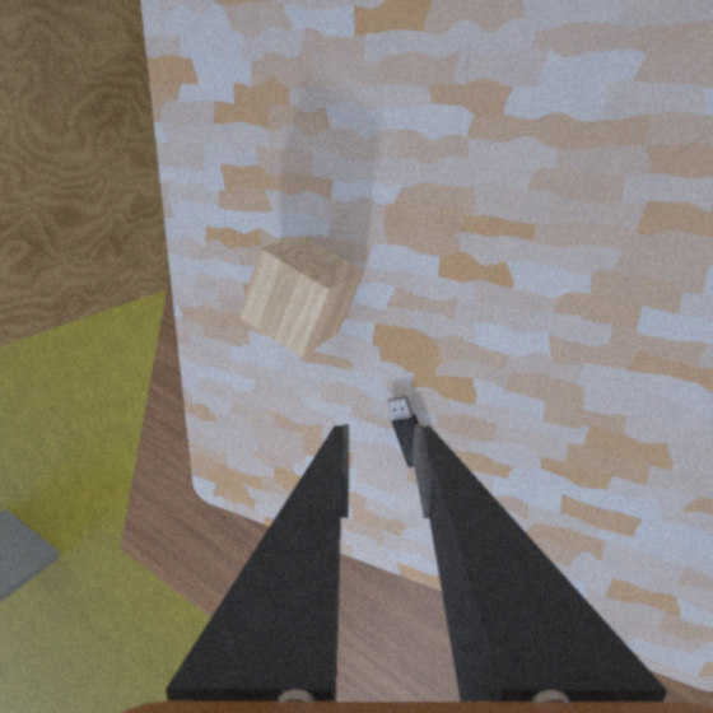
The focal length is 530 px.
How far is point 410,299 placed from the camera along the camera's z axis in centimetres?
28.1

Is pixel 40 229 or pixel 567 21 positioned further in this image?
pixel 40 229

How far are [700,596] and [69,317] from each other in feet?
2.529

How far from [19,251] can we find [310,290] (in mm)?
532

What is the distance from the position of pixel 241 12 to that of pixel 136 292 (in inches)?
25.77

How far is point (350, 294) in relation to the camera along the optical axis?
0.287 m

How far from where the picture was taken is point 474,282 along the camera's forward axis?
0.863 ft

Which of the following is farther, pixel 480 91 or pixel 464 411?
pixel 464 411

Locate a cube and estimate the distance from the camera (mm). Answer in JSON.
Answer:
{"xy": [299, 293], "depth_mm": 260}

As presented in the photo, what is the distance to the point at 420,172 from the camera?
10.06 inches

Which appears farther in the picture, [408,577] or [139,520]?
[139,520]

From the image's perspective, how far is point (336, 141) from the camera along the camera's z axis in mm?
268

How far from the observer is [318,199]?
283 millimetres

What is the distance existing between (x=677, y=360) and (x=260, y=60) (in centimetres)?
24.7

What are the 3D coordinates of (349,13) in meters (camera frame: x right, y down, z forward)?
(-0.003, -0.157, 0.244)

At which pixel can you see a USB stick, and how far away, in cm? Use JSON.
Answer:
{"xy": [404, 425], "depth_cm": 30.0}

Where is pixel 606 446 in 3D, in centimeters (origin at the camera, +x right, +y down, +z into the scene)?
(12.4, 4.5, 26.4)

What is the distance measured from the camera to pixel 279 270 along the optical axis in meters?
0.260

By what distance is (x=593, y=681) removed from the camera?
79mm
